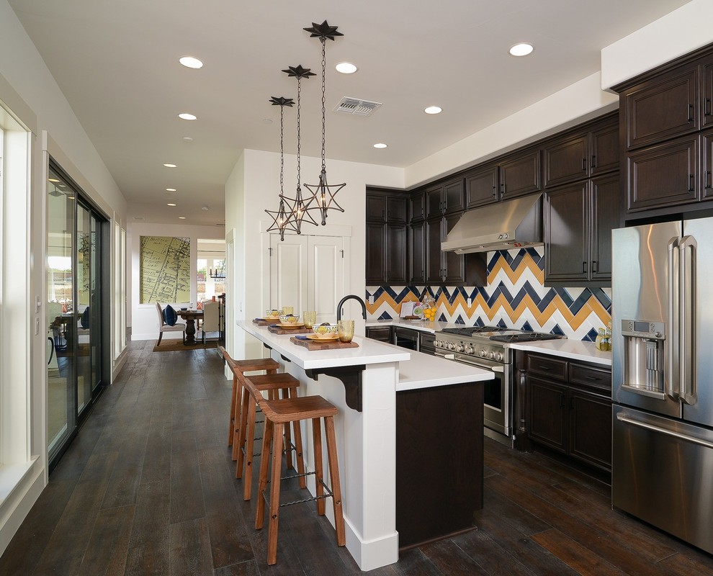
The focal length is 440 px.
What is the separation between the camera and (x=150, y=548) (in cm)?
221

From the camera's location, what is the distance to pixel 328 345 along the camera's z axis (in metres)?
2.23

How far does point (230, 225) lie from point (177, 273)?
571cm

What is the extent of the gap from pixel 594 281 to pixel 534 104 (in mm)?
1532

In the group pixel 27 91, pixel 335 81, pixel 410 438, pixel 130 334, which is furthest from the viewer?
pixel 130 334

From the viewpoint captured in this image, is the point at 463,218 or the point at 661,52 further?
the point at 463,218

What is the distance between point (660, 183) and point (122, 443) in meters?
4.26

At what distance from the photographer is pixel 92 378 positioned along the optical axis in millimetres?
5000

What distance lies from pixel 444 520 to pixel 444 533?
0.23 feet

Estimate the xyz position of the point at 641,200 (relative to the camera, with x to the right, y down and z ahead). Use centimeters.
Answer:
(164, -50, 255)

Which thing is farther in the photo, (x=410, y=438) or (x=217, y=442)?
(x=217, y=442)

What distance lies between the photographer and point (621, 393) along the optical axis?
2492 mm

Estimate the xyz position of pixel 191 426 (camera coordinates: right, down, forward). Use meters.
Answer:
(-1.53, 1.29, 4.11)

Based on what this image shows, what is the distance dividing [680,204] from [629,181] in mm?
325

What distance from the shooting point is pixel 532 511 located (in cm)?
255

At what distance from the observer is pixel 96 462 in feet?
10.8

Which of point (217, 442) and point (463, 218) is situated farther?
point (463, 218)

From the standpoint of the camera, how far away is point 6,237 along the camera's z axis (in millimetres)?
2557

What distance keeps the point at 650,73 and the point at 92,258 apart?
18.1 feet

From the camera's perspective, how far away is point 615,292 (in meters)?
2.50

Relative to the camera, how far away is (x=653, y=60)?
2488mm

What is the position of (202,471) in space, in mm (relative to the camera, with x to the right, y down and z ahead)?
(-1093, 1297, 3131)

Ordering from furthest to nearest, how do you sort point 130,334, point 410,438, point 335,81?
point 130,334 > point 335,81 > point 410,438
